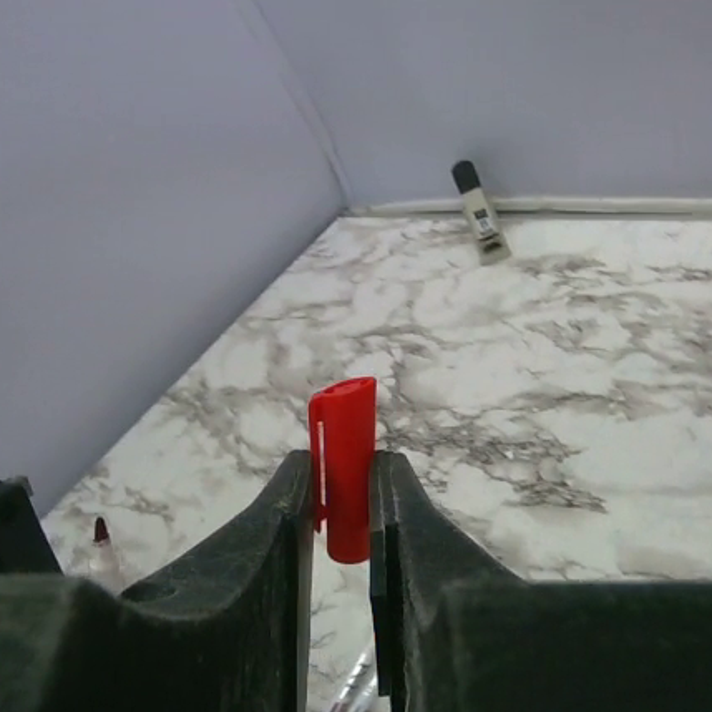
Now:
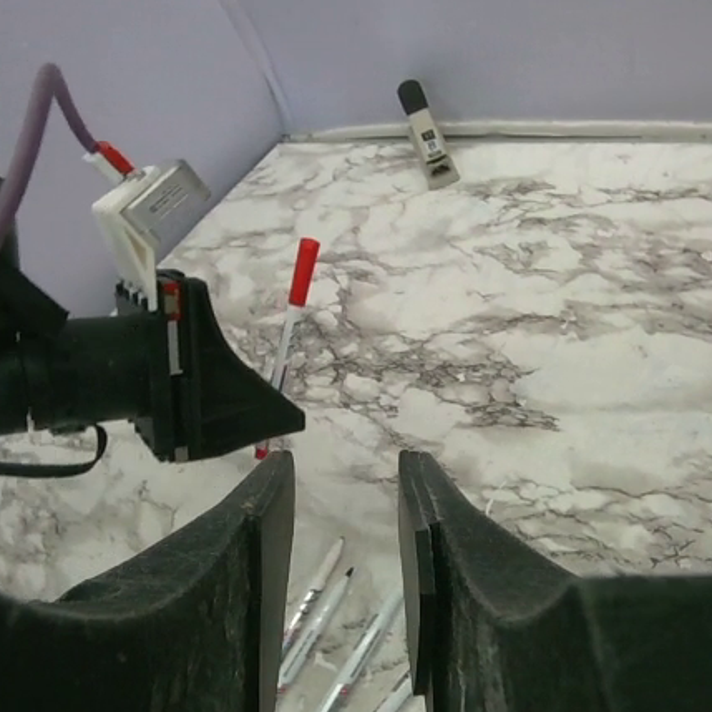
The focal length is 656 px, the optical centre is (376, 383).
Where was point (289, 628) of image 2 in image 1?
[337, 702]
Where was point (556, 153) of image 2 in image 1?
[606, 230]
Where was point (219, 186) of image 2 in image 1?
[283, 258]
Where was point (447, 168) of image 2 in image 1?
[499, 244]
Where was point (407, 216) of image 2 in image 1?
[460, 291]
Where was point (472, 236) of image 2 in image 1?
[522, 312]
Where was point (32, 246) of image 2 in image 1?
[110, 318]
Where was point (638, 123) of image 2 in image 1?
[687, 201]
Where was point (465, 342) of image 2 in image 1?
[514, 419]
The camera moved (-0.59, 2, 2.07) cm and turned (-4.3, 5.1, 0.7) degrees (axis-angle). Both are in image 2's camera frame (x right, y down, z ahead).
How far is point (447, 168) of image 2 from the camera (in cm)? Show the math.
Same point in image 1: (499, 244)
Lens distortion: small
Corrected for the turn = (499, 244) rotated by (4.3, -5.1, -0.7) degrees = (439, 193)
Parallax in y = 193 − 168 = 25 px
Pixels from centre = 193 − 383 = -190 px
Depth = (focal length × move down − pixels from centre × move ahead) / parallax = (656 × 2 − (-190) × 2.07) / 25 = (1312 − (-393.3)) / 25 = 1705.3 / 25 = 68.2 cm
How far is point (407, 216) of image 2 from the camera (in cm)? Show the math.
Same point in image 1: (460, 291)
Lens distortion: small
Corrected for the turn = (460, 291) rotated by (4.3, -5.1, -0.7) degrees = (400, 240)
Parallax in y = 240 − 216 = 24 px
Pixels from centre = 240 − 383 = -143 px
Depth = (focal length × move down − pixels from centre × move ahead) / parallax = (656 × 2 − (-143) × 2.07) / 24 = (1312 − (-296.01)) / 24 = 1608.01 / 24 = 67.0 cm
